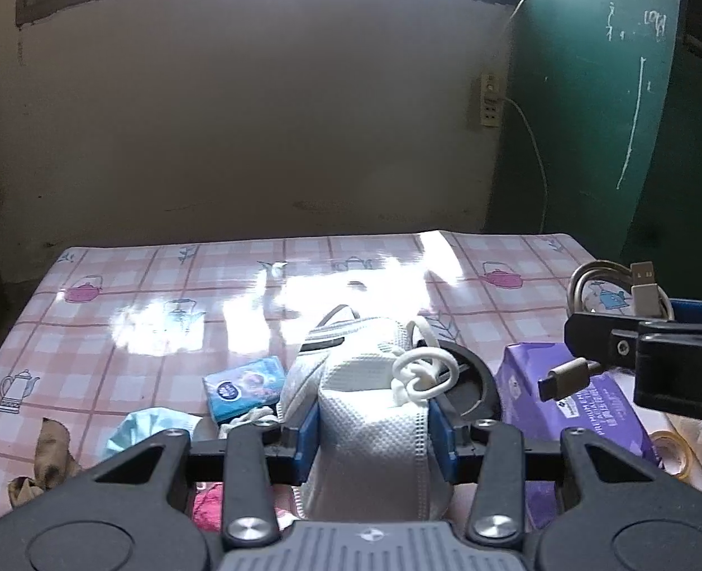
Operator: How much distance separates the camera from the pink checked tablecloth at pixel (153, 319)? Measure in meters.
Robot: 0.438 meters
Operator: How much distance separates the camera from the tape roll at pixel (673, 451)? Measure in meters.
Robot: 0.282 meters
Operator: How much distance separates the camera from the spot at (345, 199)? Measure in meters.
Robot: 1.192 meters
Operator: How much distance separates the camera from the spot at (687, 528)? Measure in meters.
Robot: 0.043 meters
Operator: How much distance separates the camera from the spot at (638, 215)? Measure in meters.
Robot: 0.690 meters
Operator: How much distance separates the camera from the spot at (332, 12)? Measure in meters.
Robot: 0.896 meters
